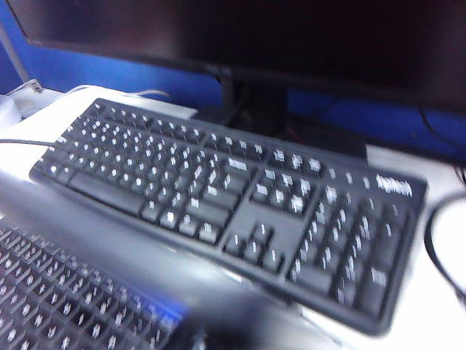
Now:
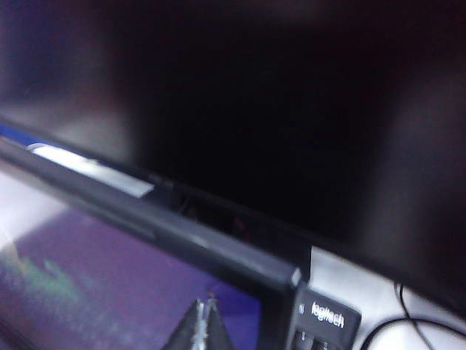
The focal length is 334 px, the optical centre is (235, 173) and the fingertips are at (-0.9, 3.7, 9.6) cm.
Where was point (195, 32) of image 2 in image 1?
out of view
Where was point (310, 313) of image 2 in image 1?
[377, 187]
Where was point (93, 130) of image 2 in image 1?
[139, 39]
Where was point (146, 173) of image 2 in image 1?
[200, 66]
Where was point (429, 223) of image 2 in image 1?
out of view
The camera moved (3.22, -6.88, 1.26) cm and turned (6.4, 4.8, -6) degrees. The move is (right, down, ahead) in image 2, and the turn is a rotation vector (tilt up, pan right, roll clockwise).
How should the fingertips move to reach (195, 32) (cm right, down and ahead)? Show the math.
In image 1: out of view, so can't triangulate
Depth: about 19.8 cm
Right of the camera: about -2.3 cm
Down from the camera: about -8.2 cm
Offset = (right, down, depth) - fingertips = (-2.3, -8.2, 19.8) - (-0.9, 3.7, 9.6) = (-1.4, -11.9, 10.2) cm
Is that point where the fingertips would close? no
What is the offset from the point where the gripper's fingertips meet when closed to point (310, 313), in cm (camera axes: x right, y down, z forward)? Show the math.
In image 1: (377, 187)
Lens distortion: small
Without the rotation = (377, 187) rotated by (-6.4, -4.8, 6) degrees = (343, 237)
Disparity in y = 237 - 313 = -76 px
Pixels from centre = 237 - 173 = 64 px
Depth = (focal length * move down - pixels from centre * move ahead) / disparity = (334 * (-6.88) - 64 * 1.26) / (-76) = (-2297.92 - 80.64) / (-76) = -2378.56 / (-76) = 31.3 cm
Right of the camera = (x - centre x) * depth / focal length = (310 - 235) * 31.3 / 334 = 7.0 cm
Down from the camera = (y - centre y) * depth / focal length = (313 - 173) * 31.3 / 334 = 13.1 cm
Offset = (right, down, depth) - fingertips = (7.0, 13.1, 31.3) - (-0.9, 3.7, 9.6) = (7.9, 9.4, 21.7) cm
Is that point where the fingertips would close? no
